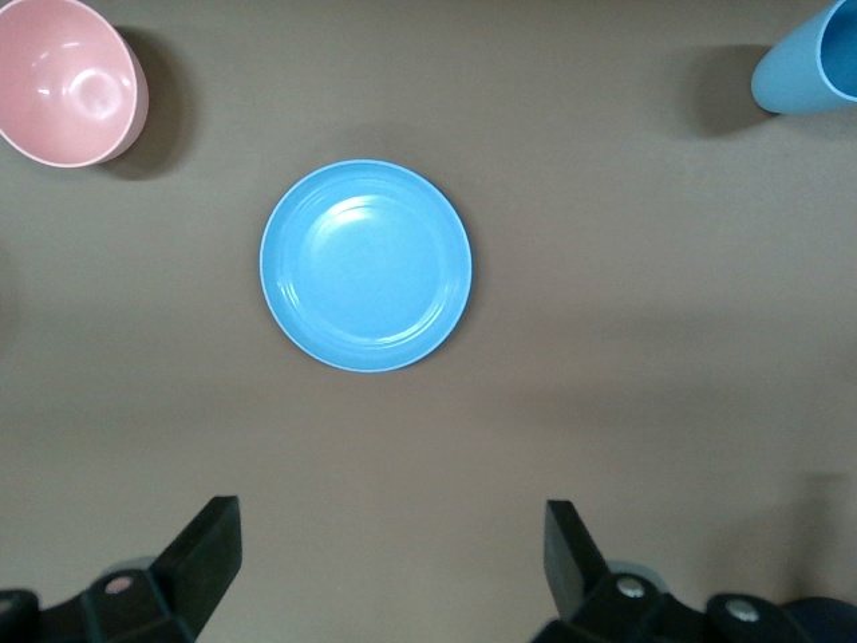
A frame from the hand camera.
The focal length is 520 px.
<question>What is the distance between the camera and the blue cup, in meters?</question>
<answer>0.375</answer>
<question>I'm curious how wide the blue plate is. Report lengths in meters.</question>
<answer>0.202</answer>
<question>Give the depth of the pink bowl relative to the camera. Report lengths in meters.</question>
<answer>0.467</answer>
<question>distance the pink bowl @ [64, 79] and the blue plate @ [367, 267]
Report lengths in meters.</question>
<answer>0.321</answer>
